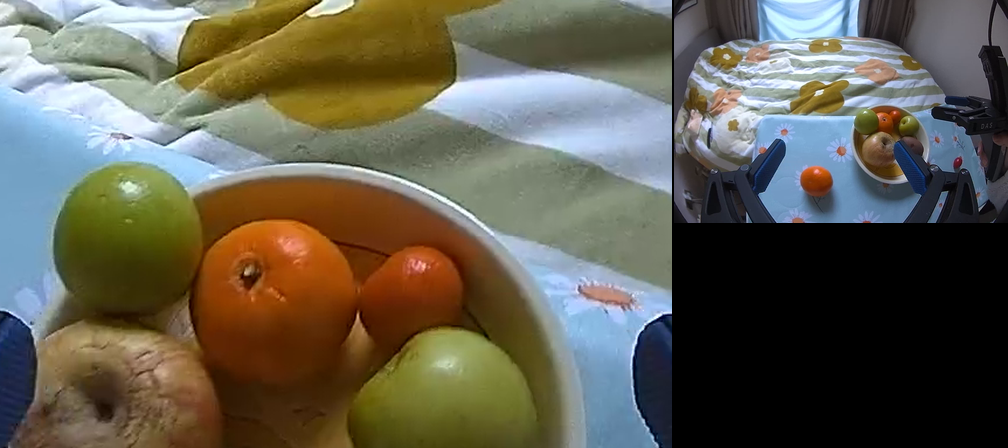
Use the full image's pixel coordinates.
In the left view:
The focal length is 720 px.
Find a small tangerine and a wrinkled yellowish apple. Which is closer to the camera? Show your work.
Small tangerine: at (412, 297), depth ≈ 22.6 cm
Wrinkled yellowish apple: at (118, 426), depth ≈ 19.4 cm
Depths: 19.4 < 22.6
Answer: wrinkled yellowish apple
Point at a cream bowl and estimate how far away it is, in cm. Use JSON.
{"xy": [543, 373], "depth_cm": 20.5}
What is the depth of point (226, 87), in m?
0.588
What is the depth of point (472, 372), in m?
0.190
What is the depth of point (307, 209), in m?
0.267
